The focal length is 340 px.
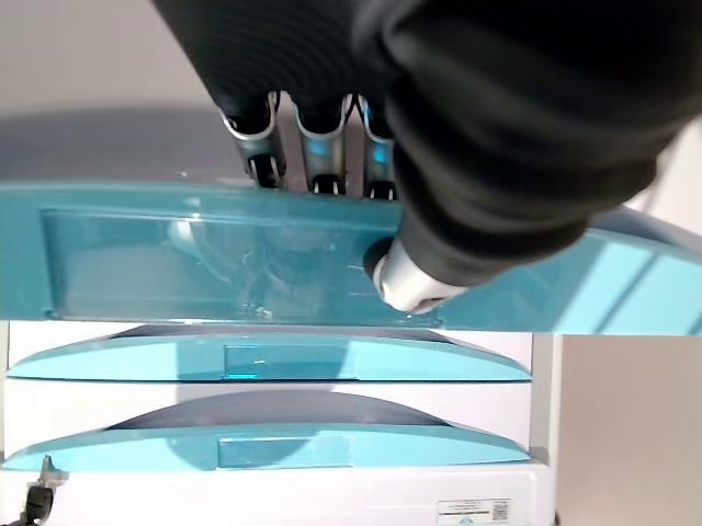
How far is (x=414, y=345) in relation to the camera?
0.786 feet

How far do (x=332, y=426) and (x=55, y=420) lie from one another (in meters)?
0.185

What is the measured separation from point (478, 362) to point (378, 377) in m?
0.078

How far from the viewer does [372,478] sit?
240 mm

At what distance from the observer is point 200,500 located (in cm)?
22.9

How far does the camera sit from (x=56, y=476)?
0.221 metres

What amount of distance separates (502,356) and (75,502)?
1.039ft

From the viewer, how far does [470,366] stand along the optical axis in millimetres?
251

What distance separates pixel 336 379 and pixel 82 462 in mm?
174

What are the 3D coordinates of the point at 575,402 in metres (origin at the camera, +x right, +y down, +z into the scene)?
(0.179, 0.088, 0.263)

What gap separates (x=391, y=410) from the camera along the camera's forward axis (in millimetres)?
239

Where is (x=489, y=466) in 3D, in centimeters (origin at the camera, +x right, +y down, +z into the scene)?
(10.7, 13.0, 24.9)

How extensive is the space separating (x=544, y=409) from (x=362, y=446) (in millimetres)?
142

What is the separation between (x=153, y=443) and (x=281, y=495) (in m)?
0.093

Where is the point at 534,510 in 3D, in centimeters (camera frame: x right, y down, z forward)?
(14.1, 16.4, 25.1)

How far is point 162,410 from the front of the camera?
228mm

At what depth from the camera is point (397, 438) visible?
0.238m

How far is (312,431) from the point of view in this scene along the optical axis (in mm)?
233
